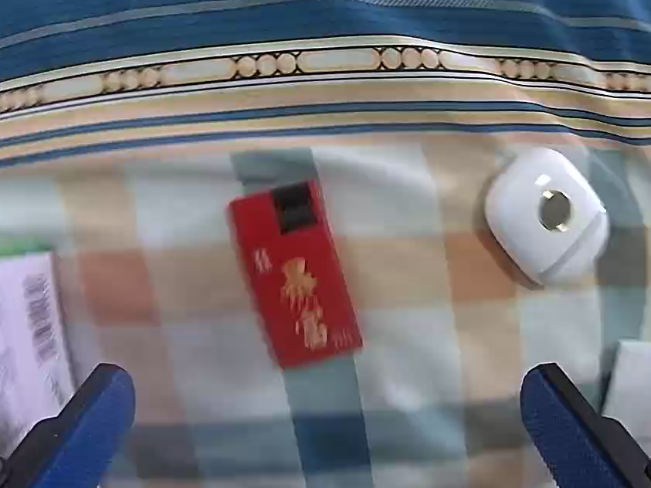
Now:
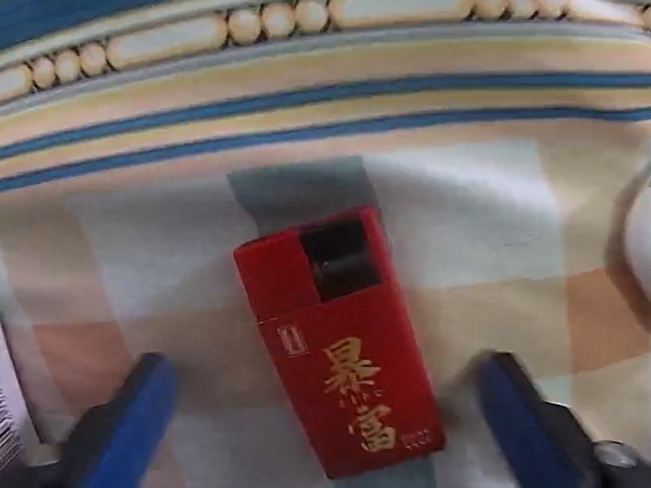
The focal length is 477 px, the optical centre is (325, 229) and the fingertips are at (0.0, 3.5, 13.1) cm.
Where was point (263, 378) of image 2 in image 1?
[241, 290]
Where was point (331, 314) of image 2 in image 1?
[287, 244]
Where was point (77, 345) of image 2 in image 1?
[111, 268]
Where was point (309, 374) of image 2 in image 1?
[271, 283]
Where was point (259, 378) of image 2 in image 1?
[238, 290]
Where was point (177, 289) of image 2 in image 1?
[188, 228]
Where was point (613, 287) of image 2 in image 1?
[481, 245]
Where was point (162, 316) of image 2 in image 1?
[175, 247]
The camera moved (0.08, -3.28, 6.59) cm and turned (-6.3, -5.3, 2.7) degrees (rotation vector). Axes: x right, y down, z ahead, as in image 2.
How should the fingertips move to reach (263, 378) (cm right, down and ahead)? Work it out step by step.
Match in image 1: (241, 290)
Lens distortion: small
Without the rotation = (241, 290) rotated by (6.3, 5.3, -2.7) degrees = (288, 240)
Parallax in y = 240 - 378 = -138 px
Pixels from centre = 240 - 229 = 11 px
Depth = (focal length * move down - pixels from centre * move ahead) / parallax = (477 * (-3.28) - 11 * 6.59) / (-138) = (-1564.56 - 72.49) / (-138) = -1637.05 / (-138) = 11.9 cm
Right of the camera = (x - centre x) * depth / focal length = (263 - 325) * 11.9 / 477 = -1.5 cm
Down from the camera = (y - centre y) * depth / focal length = (378 - 229) * 11.9 / 477 = 3.7 cm
From the fingertips = (right, down, depth) - fingertips = (-1.5, 3.7, 11.9) - (0.0, 3.5, 13.1) = (-1.5, 0.2, -1.2) cm
Is that point where the fingertips would close? yes
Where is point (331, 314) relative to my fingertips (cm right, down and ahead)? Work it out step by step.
Match in image 1: (287, 244)
Lens distortion: small
Without the rotation = (287, 244) rotated by (6.3, 5.3, -2.7) degrees = (331, 192)
Parallax in y = 192 - 314 = -122 px
Pixels from centre = 192 - 229 = -37 px
Depth = (focal length * move down - pixels from centre * move ahead) / parallax = (477 * (-3.28) - (-37) * 6.59) / (-122) = (-1564.56 - (-243.83)) / (-122) = -1320.73 / (-122) = 10.8 cm
Right of the camera = (x - centre x) * depth / focal length = (331 - 325) * 10.8 / 477 = 0.1 cm
Down from the camera = (y - centre y) * depth / focal length = (314 - 229) * 10.8 / 477 = 1.9 cm
From the fingertips = (right, down, depth) - fingertips = (0.1, 1.9, 10.8) - (0.0, 3.5, 13.1) = (0.1, -1.6, -2.3) cm
Is that point where the fingertips would close? no
